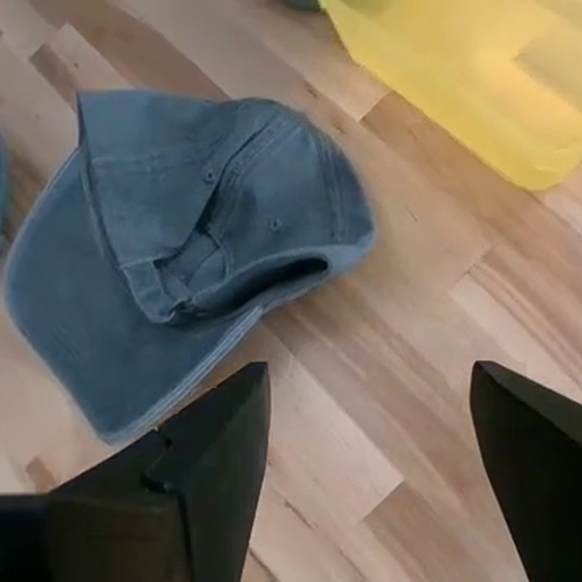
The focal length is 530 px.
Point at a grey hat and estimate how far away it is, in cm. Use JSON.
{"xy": [199, 217], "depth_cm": 33.2}
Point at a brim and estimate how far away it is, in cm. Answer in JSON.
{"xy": [131, 364], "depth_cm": 32.0}
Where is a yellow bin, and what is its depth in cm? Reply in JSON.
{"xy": [526, 71], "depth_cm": 32.4}
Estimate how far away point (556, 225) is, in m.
0.299
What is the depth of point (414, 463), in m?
0.287
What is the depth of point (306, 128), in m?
0.318
